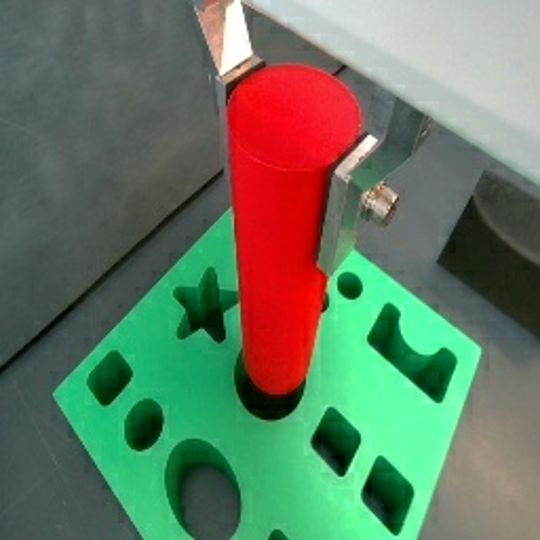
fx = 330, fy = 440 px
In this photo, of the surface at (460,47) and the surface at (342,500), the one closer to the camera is the surface at (460,47).
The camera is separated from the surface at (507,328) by 322mm.
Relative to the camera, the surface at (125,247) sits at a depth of 352mm.
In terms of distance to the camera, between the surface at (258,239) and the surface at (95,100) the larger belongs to the surface at (95,100).
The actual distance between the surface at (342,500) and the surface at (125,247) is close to 276mm.
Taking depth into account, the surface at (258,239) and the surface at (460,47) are 83mm apart.
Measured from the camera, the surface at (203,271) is 285mm away.
